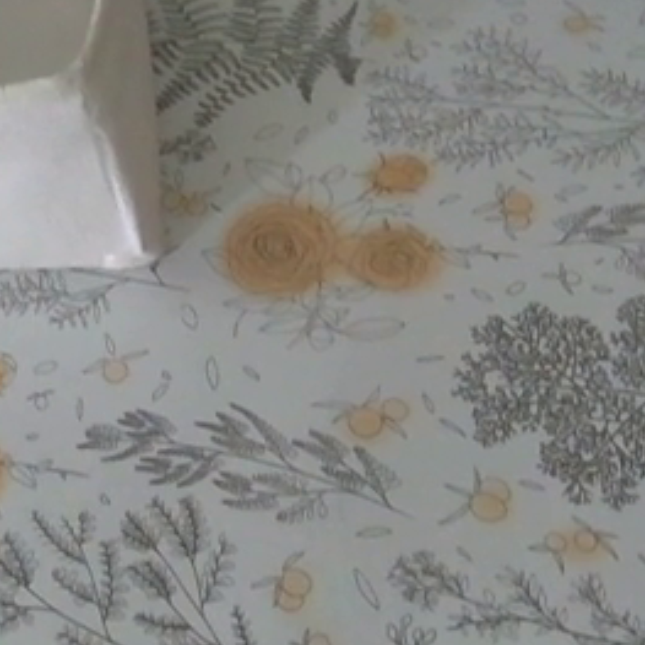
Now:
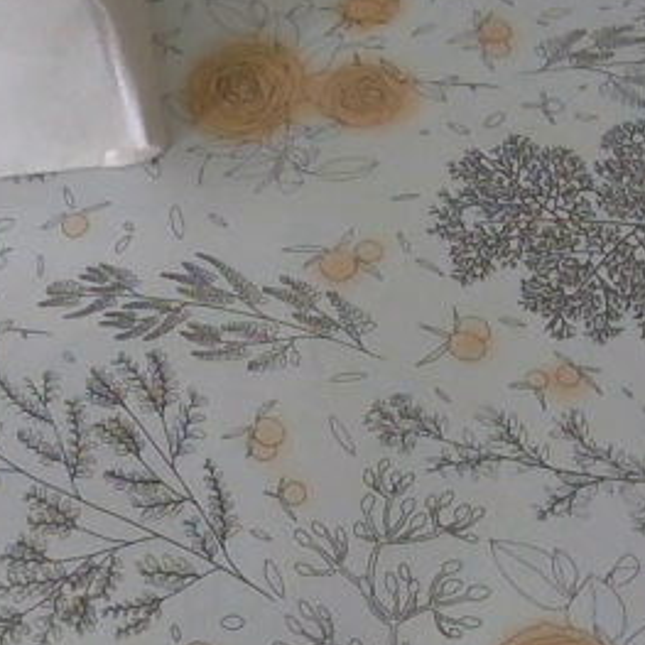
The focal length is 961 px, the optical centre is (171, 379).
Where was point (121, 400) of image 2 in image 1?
[153, 545]
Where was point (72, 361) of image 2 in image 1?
[107, 504]
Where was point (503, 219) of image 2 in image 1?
[524, 384]
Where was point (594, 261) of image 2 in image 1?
[610, 428]
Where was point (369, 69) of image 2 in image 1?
[397, 235]
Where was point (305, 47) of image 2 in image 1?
[337, 211]
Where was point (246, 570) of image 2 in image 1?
out of view
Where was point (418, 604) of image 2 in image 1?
out of view
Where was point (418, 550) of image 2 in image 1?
out of view
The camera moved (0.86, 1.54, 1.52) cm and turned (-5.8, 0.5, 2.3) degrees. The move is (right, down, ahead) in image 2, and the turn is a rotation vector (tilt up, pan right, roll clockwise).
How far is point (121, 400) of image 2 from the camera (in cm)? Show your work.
Same point in image 1: (153, 545)
Lens distortion: small
Corrected for the turn = (153, 545) rotated by (5.8, -0.5, -2.3) degrees = (150, 447)
Parallax in y = 447 - 400 = 47 px
Pixels from centre = 447 - 379 = 68 px
Depth = (focal length * move down - pixels from centre * move ahead) / parallax = (961 * 1.54 - 68 * 1.52) / 47 = (1479.94 - 103.36) / 47 = 1376.58 / 47 = 29.3 cm
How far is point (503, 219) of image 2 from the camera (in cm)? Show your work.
Same point in image 1: (524, 384)
Lens distortion: small
Corrected for the turn = (524, 384) rotated by (5.8, -0.5, -2.3) degrees = (514, 273)
Parallax in y = 273 - 219 = 54 px
Pixels from centre = 273 - 379 = -106 px
Depth = (focal length * move down - pixels from centre * move ahead) / parallax = (961 * 1.54 - (-106) * 1.52) / 54 = (1479.94 - (-161.12)) / 54 = 1641.06 / 54 = 30.4 cm
